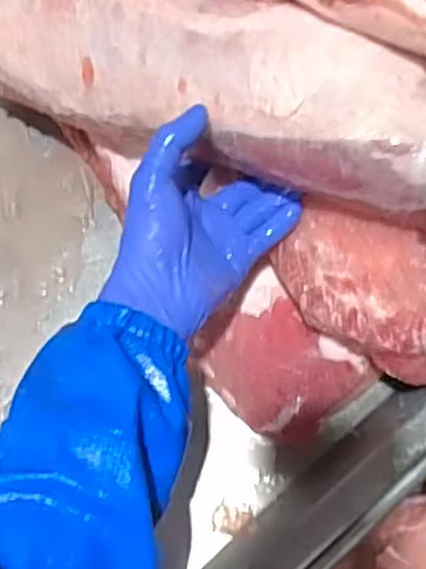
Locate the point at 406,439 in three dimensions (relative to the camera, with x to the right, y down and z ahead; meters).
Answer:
(0.148, 0.118, 0.529)

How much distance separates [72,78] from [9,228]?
15.4 cm

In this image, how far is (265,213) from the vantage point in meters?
0.50

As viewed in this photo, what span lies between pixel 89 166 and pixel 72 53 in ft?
0.38

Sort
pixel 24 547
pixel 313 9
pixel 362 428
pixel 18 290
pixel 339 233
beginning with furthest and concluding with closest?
pixel 18 290 → pixel 362 428 → pixel 339 233 → pixel 313 9 → pixel 24 547

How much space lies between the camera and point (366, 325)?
483mm

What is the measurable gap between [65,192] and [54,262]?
0.06 meters

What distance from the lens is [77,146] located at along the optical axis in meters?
0.62

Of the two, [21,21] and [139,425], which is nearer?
[139,425]

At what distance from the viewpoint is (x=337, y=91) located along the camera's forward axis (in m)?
0.42

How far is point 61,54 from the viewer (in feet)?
1.74

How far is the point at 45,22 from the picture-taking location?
53.5 cm

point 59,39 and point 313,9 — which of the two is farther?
point 59,39

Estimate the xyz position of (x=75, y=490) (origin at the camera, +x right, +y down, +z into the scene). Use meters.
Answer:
(-0.067, 0.100, 0.345)

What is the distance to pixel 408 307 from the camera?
1.541 ft

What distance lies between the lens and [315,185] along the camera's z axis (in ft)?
1.47

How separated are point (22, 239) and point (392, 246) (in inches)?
12.43

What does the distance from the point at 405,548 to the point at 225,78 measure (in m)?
0.75

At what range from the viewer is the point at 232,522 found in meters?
0.53

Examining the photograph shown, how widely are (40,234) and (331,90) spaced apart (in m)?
0.30

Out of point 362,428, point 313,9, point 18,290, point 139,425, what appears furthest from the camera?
point 18,290

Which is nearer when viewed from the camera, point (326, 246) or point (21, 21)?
point (326, 246)

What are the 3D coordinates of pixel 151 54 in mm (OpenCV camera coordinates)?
(-40, -151, 482)
